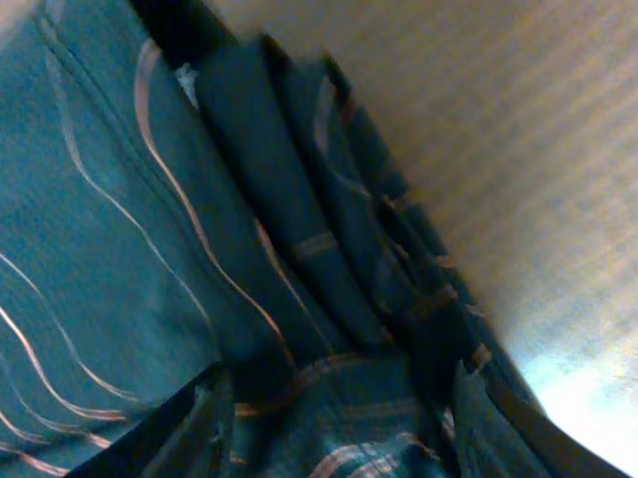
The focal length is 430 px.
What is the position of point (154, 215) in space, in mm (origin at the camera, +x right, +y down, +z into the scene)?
(-39, -6, 105)

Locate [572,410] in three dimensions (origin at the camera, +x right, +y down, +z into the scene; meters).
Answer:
(0.058, 0.039, 0.095)

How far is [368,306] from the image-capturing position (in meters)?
0.10

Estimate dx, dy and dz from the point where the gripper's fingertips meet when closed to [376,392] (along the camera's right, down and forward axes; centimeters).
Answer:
(0.9, 0.1, 0.4)

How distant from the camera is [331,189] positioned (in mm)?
94

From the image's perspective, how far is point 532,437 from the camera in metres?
0.06

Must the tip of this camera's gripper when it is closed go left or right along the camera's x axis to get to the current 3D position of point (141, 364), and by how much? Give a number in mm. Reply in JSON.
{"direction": "left", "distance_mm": 50}

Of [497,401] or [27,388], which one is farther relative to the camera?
[27,388]

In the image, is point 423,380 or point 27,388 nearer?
point 423,380

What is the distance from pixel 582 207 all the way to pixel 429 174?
0.106 feet

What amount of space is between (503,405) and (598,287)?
3.9cm

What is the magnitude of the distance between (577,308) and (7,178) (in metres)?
0.14

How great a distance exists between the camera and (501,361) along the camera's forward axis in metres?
0.10

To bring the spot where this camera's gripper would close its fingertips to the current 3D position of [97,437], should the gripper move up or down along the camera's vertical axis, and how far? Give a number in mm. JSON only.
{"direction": "down", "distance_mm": 20}

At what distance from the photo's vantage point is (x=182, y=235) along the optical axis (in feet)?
0.34

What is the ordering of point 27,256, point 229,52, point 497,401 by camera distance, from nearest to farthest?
point 497,401
point 229,52
point 27,256

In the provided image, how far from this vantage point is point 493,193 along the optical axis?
89 mm

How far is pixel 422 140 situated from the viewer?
89mm

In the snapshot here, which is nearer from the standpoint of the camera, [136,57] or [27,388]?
[136,57]

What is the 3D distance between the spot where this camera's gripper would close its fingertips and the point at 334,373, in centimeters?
0.7

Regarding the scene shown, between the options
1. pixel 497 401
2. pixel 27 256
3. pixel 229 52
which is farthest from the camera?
pixel 27 256

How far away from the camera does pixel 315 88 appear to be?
9.0 centimetres

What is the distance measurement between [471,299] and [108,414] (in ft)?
0.32

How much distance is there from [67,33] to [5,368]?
9.0cm

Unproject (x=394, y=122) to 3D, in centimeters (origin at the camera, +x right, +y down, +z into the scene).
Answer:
(1.6, -2.4, 9.0)

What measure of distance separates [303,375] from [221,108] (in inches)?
2.52

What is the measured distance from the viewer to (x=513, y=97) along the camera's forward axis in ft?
0.28
